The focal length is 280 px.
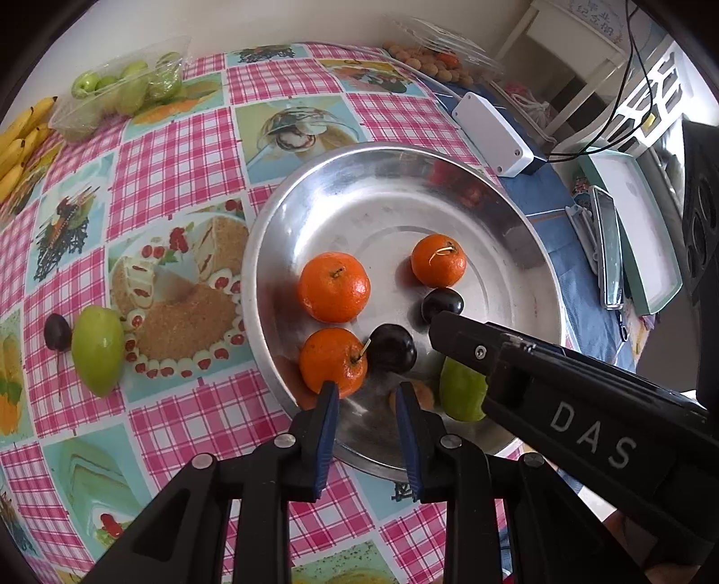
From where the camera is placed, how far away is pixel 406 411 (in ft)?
0.313

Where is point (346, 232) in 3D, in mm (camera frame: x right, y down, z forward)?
(-12, -58, 183)

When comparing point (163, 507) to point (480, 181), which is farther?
point (480, 181)

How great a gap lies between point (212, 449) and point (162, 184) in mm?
195

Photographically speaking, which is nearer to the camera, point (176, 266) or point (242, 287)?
point (242, 287)

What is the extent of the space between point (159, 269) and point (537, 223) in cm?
35.4

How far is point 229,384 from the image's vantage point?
14.0cm

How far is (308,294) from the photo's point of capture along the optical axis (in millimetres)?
139

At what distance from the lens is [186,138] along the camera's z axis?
0.168m

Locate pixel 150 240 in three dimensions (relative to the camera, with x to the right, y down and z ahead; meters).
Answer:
(-0.148, -0.053, 0.143)

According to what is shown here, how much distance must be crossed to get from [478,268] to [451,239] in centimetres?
5.3

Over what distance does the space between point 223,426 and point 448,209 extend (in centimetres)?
22.7

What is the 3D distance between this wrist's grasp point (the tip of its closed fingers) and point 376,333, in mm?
33

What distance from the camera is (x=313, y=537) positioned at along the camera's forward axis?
0.412ft

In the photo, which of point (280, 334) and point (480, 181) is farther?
point (480, 181)

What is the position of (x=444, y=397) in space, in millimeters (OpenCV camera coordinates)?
(46, 47, 152)

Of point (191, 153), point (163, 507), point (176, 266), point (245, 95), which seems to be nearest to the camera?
point (163, 507)

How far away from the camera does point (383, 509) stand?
0.462 ft

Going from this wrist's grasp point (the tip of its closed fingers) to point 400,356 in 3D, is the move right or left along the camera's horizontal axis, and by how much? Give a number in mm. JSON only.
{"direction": "right", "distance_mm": 20}

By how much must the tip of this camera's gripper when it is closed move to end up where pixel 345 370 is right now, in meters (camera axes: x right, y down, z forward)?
(-0.009, -0.008, 0.002)

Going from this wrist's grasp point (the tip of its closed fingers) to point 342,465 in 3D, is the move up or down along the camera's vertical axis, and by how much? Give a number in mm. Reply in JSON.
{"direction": "down", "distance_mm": 52}

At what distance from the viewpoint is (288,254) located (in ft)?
0.517

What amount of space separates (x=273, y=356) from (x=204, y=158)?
0.177 meters

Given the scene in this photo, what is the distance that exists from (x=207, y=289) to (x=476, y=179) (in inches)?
8.53

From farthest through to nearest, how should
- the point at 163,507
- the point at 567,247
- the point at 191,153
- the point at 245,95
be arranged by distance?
the point at 567,247, the point at 245,95, the point at 191,153, the point at 163,507

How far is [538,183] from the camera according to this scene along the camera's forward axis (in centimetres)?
28.3

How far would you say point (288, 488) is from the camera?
6.2 centimetres
